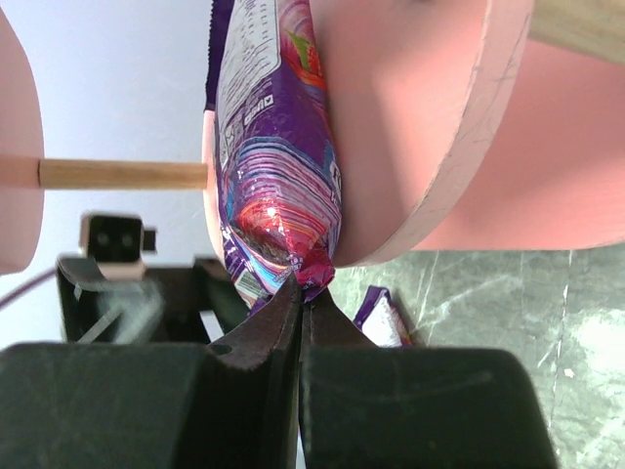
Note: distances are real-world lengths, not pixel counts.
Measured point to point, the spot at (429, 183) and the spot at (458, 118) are 19 mm apart.
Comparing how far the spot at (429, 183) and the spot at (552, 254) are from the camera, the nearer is the spot at (429, 183).
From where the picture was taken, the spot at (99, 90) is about 583 mm away.
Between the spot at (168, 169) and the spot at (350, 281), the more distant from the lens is the spot at (350, 281).
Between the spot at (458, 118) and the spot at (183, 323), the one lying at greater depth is the spot at (183, 323).
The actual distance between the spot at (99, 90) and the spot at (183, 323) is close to 478 mm.
